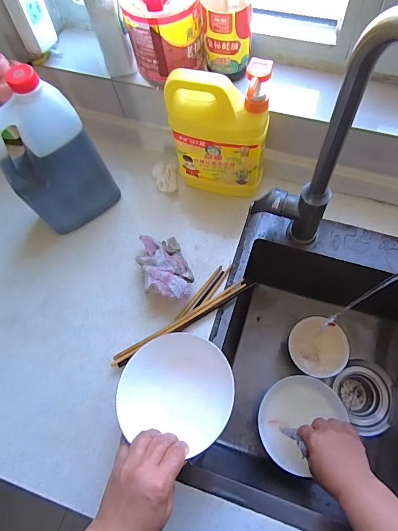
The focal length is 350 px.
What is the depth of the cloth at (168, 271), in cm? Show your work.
Opposite edges: (171, 237), (171, 299)
Physical size ≈ 9.8 cm
Apparent size = 299 − 237 = 62 px
Distance = focal length × physical size ÷ apparent size = 350 × 9.8 ÷ 62 = 55.3 cm
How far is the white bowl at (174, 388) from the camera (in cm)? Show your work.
Opposite edges: (185, 332), (186, 460)
Physical size ≈ 16.3 cm
Apparent size = √((186 − 185)² + (460 − 332)²) = 128 px
Distance = focal length × physical size ÷ apparent size = 350 × 16.3 ÷ 128 = 44.6 cm
